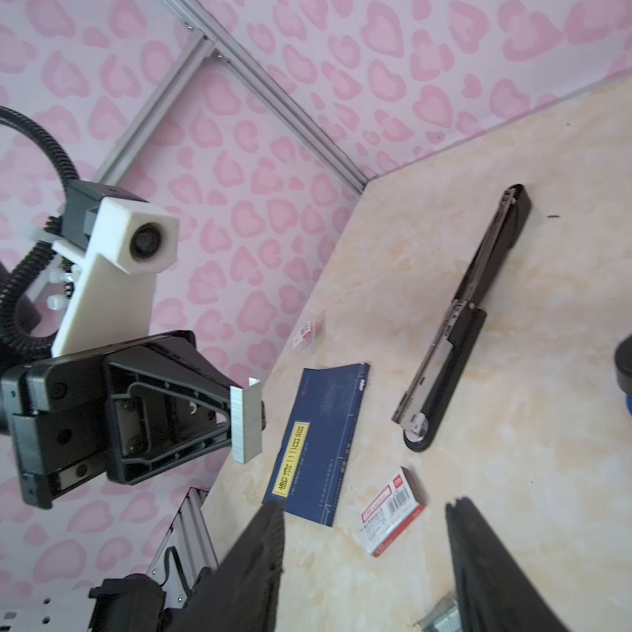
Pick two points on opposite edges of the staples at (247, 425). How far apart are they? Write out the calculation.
True size ≈ 3.4 cm
Edge pixels: (246, 387), (248, 461)
Size in pixels = √((248 − 246)² + (461 − 387)²) = 74 px
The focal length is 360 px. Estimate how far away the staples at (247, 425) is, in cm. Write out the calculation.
Depth = focal length × true size / size in pixels = 360 × 3.4 / 74 = 16.5 cm
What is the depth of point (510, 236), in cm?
38.5
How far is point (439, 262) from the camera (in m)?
0.475
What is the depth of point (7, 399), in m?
0.162
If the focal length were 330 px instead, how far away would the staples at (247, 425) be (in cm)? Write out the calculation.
Depth = focal length × true size / size in pixels = 330 × 3.4 / 74 = 15.2 cm
